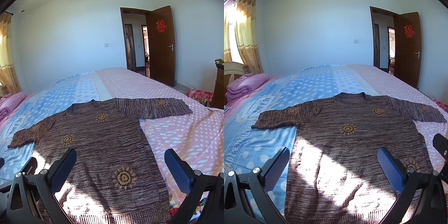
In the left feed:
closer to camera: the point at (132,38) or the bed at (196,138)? Going with the bed at (196,138).
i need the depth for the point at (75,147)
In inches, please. 11.9 inches from the camera.
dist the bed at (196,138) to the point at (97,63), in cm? That's roughly 240.3 centimeters.
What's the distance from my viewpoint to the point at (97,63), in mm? 2245 millimeters or so.
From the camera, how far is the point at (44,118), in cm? It's about 52.1 centimeters away.
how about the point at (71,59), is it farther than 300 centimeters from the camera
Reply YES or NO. NO.
